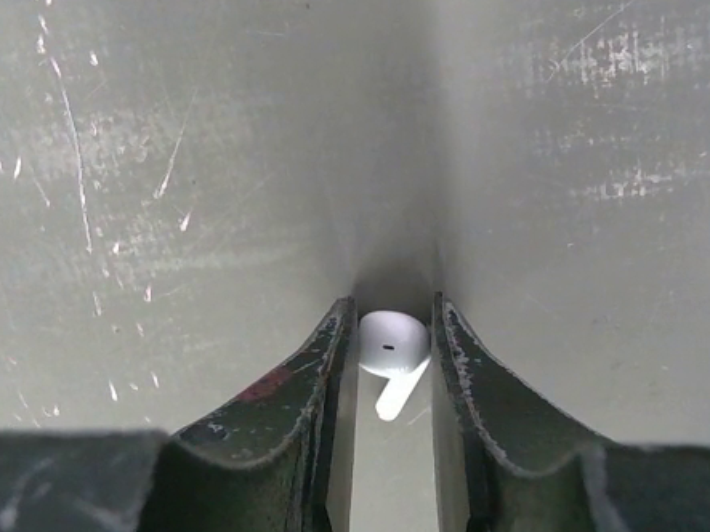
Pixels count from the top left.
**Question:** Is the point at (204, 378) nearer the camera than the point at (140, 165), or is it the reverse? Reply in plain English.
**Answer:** Between the point at (204, 378) and the point at (140, 165), the one closer to the camera is the point at (140, 165).

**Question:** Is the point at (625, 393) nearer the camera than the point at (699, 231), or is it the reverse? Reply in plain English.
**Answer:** Between the point at (625, 393) and the point at (699, 231), the one closer to the camera is the point at (699, 231).

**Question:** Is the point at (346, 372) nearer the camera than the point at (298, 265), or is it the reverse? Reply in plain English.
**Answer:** Between the point at (346, 372) and the point at (298, 265), the one closer to the camera is the point at (346, 372).

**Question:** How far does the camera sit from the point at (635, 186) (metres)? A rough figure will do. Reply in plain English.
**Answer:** The distance between the lens and the point at (635, 186) is 0.13 meters.

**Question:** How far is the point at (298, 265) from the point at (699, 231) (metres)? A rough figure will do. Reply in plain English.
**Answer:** A string stretched from the point at (298, 265) to the point at (699, 231) would measure 0.09 meters.

